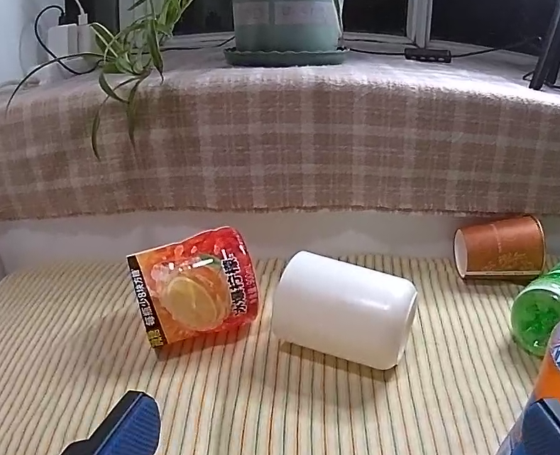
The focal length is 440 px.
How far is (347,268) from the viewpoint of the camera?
32.5 centimetres

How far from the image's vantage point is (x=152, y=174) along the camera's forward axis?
43.0cm

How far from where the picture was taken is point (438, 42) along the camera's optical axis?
1054mm

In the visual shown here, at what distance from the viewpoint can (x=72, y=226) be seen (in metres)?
0.461

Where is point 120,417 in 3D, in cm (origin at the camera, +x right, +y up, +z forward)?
(-3.5, -3.8, 8.1)

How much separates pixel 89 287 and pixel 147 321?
158 mm

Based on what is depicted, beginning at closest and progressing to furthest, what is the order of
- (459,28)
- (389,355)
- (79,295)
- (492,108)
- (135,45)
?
(389,355) < (135,45) < (492,108) < (79,295) < (459,28)

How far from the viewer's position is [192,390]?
1.026ft

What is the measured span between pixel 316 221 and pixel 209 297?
0.540ft

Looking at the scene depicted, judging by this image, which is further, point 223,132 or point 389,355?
point 223,132

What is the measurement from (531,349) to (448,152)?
0.205 meters

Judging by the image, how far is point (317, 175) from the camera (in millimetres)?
426

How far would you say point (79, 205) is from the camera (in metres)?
0.444

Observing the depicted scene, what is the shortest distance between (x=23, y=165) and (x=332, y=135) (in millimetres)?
334

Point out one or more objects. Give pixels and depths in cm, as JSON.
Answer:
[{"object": "white cup", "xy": [343, 310], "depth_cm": 30.2}, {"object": "orange fruit-print cup", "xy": [197, 302], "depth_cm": 32.6}, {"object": "checked cloth ledge", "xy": [336, 152], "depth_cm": 41.5}, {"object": "potted plant", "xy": [287, 3], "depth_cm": 44.0}]

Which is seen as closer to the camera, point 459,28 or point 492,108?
point 492,108

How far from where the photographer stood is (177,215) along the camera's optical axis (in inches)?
17.92

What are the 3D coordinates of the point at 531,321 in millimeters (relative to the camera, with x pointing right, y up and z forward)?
(209, -76, 317)
